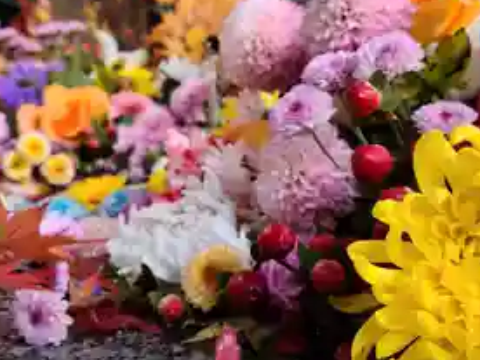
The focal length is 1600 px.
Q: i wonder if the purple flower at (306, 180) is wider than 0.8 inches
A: Yes
